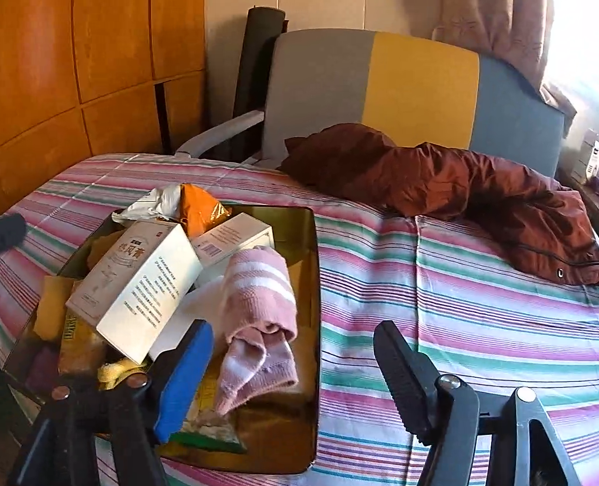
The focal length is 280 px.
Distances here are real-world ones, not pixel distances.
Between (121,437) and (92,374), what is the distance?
6.76 inches

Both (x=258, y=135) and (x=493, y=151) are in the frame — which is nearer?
(x=493, y=151)

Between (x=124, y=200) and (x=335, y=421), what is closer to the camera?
(x=335, y=421)

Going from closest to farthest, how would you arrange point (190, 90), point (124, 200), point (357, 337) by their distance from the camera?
point (357, 337)
point (124, 200)
point (190, 90)

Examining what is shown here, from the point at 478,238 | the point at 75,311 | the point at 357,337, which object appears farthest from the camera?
the point at 478,238

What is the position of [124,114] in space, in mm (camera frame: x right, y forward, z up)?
(-695, 894, 519)

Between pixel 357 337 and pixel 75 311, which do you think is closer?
pixel 75 311

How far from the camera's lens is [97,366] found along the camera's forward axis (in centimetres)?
16.3

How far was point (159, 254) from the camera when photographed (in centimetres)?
17.6

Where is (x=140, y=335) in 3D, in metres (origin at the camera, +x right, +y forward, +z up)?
(-0.106, 0.161, -0.062)

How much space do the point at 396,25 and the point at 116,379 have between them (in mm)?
1333

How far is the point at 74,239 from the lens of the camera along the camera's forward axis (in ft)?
1.18

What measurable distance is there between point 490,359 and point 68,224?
664 mm

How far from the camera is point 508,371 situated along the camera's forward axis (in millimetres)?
212

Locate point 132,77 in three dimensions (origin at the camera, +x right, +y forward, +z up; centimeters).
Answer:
(-66.7, 85.1, 67.3)

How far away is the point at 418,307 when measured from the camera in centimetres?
28.0

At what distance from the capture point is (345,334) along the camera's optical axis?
261mm

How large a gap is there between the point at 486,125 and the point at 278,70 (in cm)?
77.1

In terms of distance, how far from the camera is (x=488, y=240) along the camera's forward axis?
1.266 feet

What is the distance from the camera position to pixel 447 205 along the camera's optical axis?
1.329 feet

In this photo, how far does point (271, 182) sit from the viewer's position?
49.2 centimetres

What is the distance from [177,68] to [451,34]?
1.20m

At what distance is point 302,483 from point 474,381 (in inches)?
7.02
